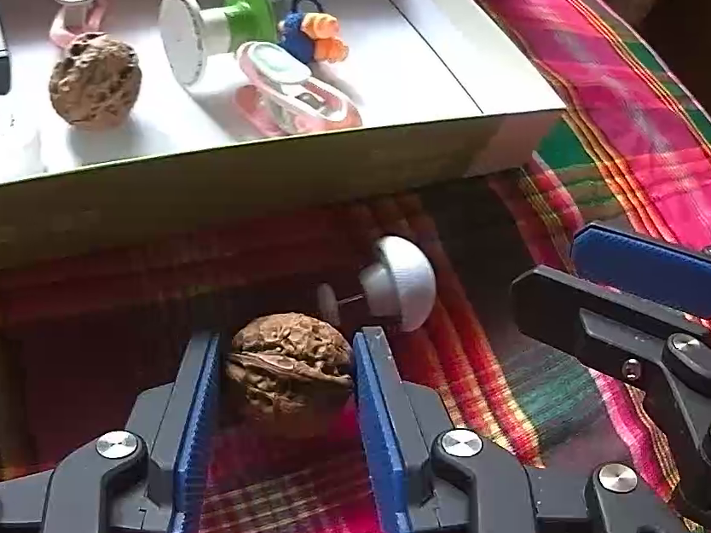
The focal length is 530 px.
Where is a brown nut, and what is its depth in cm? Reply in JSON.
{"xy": [288, 378], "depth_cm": 10.7}
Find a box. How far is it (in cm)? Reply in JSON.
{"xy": [449, 97], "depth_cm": 21.5}
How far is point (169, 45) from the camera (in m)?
0.176
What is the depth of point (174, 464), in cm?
7.3
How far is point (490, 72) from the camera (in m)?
0.206
